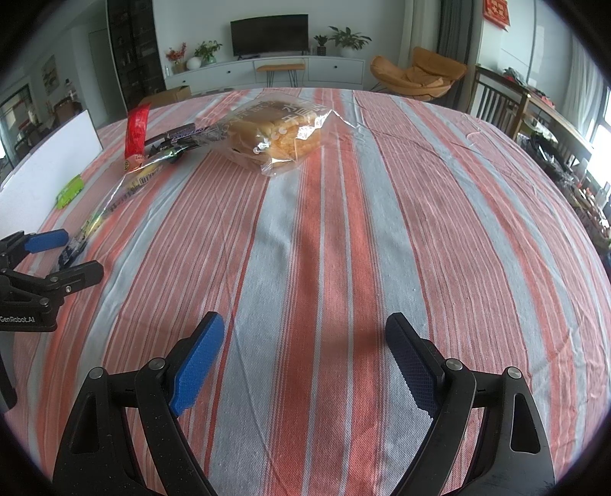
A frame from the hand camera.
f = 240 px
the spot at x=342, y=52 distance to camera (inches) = 71.7
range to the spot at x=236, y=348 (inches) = 4.4
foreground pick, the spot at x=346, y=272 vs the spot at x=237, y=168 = spot at x=346, y=272
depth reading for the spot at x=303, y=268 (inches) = 5.6
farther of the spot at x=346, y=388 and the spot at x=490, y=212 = spot at x=490, y=212
